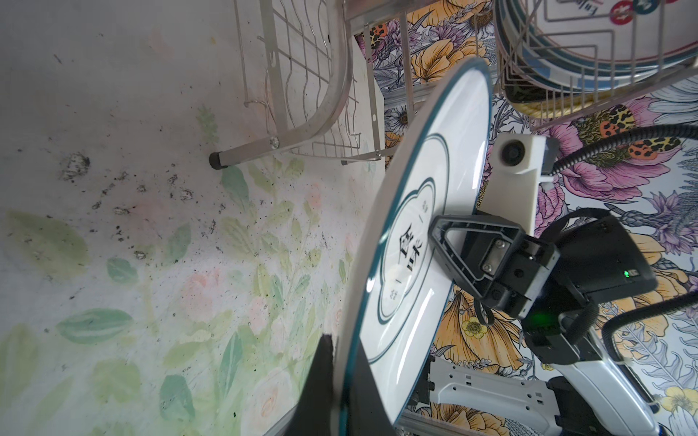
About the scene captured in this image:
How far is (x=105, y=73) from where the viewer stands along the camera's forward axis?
167mm

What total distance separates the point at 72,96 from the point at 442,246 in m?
0.261

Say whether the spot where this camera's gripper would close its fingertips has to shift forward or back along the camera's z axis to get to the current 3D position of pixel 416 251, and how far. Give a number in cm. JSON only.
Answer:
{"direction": "forward", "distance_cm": 6.7}

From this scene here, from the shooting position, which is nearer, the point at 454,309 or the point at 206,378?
the point at 206,378

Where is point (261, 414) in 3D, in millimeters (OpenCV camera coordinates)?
(-91, 218, 279)

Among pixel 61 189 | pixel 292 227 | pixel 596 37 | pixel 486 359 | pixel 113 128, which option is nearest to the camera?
pixel 61 189

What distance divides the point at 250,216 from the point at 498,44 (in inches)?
13.73

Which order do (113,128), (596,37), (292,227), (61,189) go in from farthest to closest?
(292,227)
(596,37)
(113,128)
(61,189)

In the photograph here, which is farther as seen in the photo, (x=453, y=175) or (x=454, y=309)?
(x=454, y=309)

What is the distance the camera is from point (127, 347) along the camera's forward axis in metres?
0.171

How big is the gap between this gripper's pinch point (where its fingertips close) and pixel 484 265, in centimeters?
15.7

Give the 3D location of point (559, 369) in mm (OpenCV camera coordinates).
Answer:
(273, 186, 306)

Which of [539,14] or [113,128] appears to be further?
[539,14]

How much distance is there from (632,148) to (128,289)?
102.6 cm

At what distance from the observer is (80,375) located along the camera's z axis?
5.86 inches

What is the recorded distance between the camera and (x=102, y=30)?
0.546 feet

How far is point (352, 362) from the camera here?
6.8 centimetres

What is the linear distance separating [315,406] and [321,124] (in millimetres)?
158

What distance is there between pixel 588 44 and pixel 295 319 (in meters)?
0.417

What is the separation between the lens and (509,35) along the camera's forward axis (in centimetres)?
25.0

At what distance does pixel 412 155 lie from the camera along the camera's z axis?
0.078 metres

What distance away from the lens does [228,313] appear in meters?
0.246

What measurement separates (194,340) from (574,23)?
0.423 m

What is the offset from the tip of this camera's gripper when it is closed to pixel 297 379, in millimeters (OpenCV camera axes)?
(-62, 169, 246)

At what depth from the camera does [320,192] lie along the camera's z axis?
0.425 meters

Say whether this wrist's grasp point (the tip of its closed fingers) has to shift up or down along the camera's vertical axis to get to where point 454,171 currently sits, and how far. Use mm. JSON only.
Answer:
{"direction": "up", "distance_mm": 76}

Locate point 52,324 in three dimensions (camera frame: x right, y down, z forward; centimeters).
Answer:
(-16.6, 6.1, 14.0)
